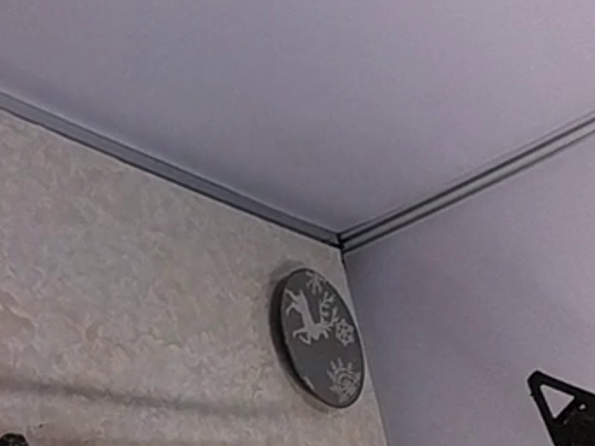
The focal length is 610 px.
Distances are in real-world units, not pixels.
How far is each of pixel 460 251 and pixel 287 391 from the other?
43.1cm

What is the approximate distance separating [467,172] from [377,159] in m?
0.203

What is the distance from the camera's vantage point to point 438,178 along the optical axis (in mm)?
1025

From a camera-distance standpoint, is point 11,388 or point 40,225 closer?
point 11,388

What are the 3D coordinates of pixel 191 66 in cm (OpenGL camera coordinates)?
(-11.4, 16.7, -63.3)

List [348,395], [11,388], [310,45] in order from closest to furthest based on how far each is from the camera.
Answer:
[11,388] < [310,45] < [348,395]

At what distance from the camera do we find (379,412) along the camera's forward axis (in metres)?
0.977

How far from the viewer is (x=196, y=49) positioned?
610 millimetres

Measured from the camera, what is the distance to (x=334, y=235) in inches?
44.68

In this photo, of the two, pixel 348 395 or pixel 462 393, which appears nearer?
pixel 348 395

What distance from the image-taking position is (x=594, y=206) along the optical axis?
93.0 cm

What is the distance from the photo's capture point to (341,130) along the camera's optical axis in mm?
816

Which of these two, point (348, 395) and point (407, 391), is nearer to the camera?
point (348, 395)

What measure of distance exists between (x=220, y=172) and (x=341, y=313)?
1.003 ft

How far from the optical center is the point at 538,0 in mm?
644

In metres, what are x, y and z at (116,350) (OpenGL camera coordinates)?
(-0.177, -0.127, -0.578)

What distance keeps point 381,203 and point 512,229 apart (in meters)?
0.234

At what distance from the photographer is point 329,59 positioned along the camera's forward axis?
675mm

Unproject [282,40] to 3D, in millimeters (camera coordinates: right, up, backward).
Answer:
(-15, 193, -627)

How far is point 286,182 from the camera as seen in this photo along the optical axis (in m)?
0.918

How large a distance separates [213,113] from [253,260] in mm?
226

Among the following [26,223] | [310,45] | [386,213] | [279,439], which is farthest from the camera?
[386,213]

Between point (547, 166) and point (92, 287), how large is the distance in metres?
0.771
